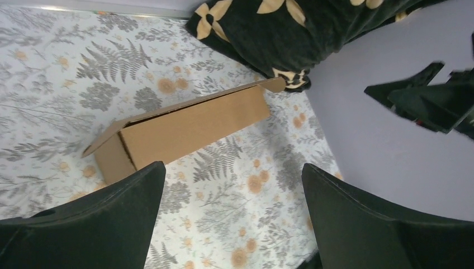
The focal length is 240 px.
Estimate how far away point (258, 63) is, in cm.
68.3
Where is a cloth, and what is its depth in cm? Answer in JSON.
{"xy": [98, 67], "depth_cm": 47.0}
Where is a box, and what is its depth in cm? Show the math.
Position in the image: (162, 134)
Endpoints: (177, 103), (194, 151)
Span in pixels = √((194 - 177)² + (151 - 103)²) = 51 px
Real span ≈ 6.9 cm
Distance from the camera = focal length · real span / span in pixels = 240 · 6.9 / 51 = 32.5 cm
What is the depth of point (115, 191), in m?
0.096
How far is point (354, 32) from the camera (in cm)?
62.9
